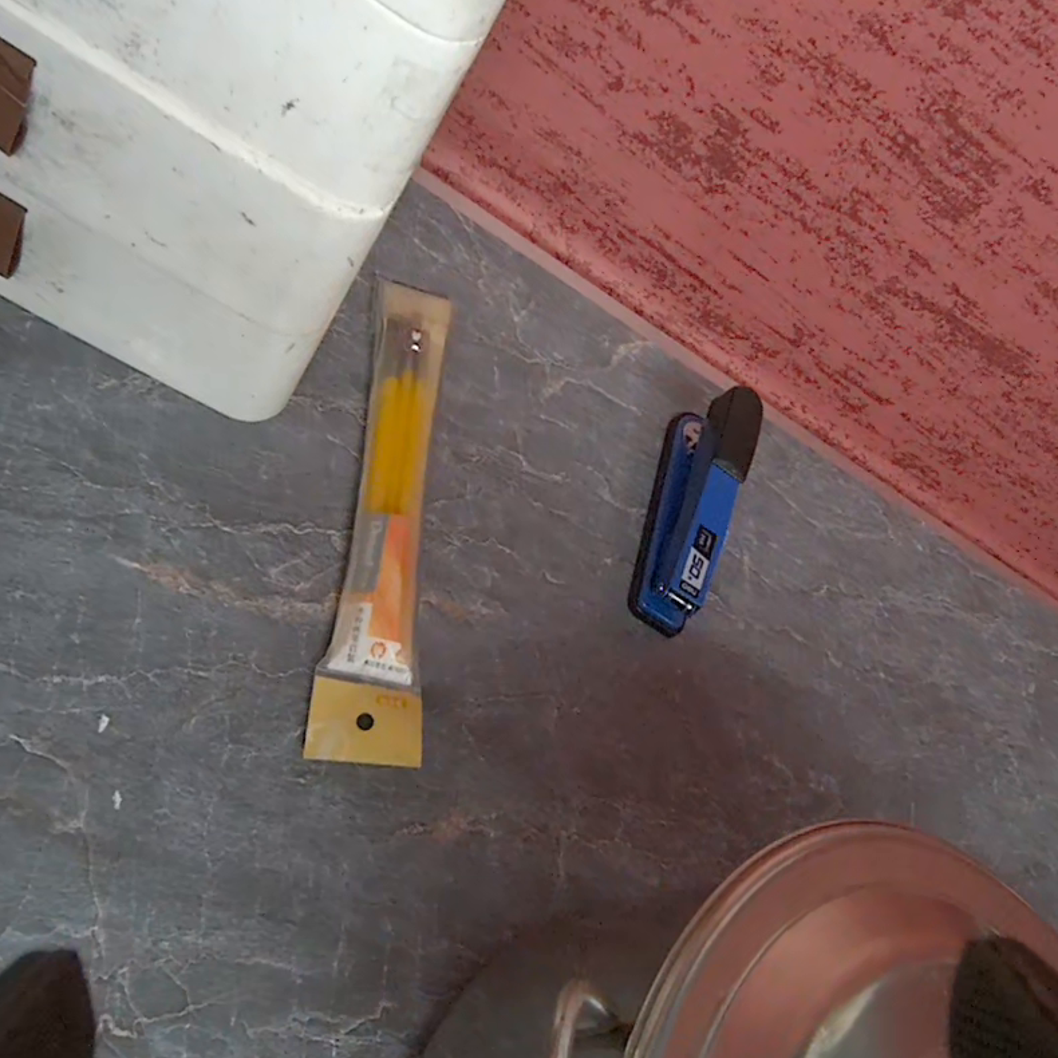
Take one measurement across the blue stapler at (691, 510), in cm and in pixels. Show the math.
Real span: about 14.6 cm
Edges: (659, 630), (723, 393)
Span in the image = sqrt((723 - 659)^2 + (630 - 393)^2) = 245 px
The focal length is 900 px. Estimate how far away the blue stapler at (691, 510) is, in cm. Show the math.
Distance = focal length * real span / span in the image = 900 * 14.6 / 245 = 53.6 cm
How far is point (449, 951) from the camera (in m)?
0.394
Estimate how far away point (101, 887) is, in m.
0.340
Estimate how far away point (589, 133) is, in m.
0.573
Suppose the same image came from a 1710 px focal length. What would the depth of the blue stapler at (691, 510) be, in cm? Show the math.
Distance = focal length * real span / span in the image = 1710 * 14.6 / 245 = 101.9 cm
